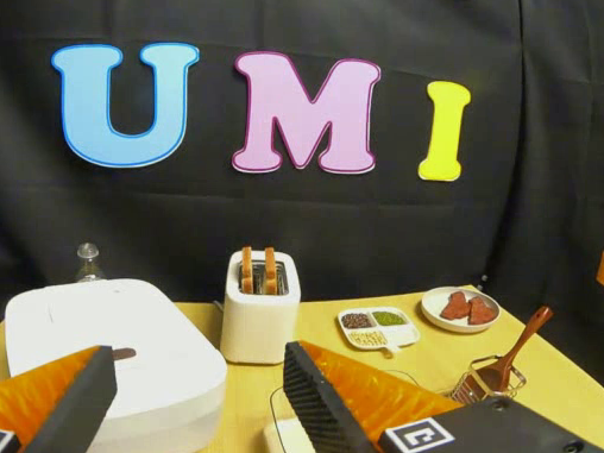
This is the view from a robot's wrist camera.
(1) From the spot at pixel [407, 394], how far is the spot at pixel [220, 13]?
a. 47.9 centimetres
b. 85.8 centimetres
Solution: b.
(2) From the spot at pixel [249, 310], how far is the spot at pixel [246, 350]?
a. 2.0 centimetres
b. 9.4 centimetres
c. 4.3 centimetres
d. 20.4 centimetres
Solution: b.
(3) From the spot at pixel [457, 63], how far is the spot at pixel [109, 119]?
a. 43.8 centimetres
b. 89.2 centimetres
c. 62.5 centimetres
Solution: b.
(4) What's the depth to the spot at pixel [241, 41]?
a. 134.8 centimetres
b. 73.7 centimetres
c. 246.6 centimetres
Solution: b.
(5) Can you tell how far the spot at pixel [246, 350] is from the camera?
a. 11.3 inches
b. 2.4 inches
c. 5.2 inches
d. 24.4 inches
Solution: d.
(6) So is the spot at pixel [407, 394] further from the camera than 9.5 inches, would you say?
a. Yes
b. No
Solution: b.
